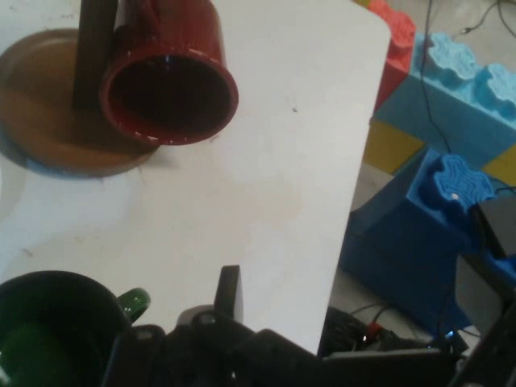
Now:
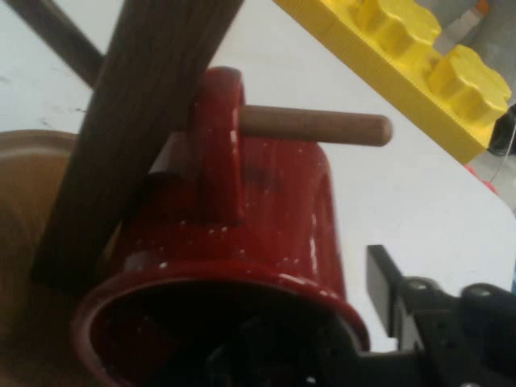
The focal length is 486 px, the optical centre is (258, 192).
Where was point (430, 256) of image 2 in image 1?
[320, 62]
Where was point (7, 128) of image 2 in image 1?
[26, 35]
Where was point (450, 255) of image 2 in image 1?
[335, 59]
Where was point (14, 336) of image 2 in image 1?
[76, 134]
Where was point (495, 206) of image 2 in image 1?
[371, 20]
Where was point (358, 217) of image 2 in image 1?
[265, 47]
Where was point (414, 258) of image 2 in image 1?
[308, 65]
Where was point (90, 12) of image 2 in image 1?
out of view
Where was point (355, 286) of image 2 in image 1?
[267, 88]
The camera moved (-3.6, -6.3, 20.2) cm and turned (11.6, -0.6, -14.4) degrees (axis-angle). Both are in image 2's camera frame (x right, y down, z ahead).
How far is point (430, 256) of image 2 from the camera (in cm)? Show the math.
In image 1: (320, 62)
Lens distortion: small
Corrected for the turn = (320, 62) rotated by (-11.6, 0.6, 14.4) degrees = (341, 182)
Parallax in x = 341 - 430 = -89 px
Pixels from centre = 341 - 258 = 83 px
Depth = (focal length * move right - pixels from centre * move ahead) / parallax = (486 * (-3.6) - 83 * 20.2) / (-89) = (-1749.6 - 1676.6) / (-89) = -3426.2 / (-89) = 38.5 cm
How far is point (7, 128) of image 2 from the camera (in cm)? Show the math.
In image 1: (26, 35)
Lens distortion: small
Corrected for the turn = (26, 35) rotated by (-11.6, 0.6, 14.4) degrees = (76, 90)
Parallax in x = 76 - 7 = 69 px
Pixels from centre = 76 - 258 = -182 px
Depth = (focal length * move right - pixels from centre * move ahead) / parallax = (486 * (-3.6) - (-182) * 20.2) / 69 = (-1749.6 - (-3676.4)) / 69 = 1926.8 / 69 = 27.9 cm
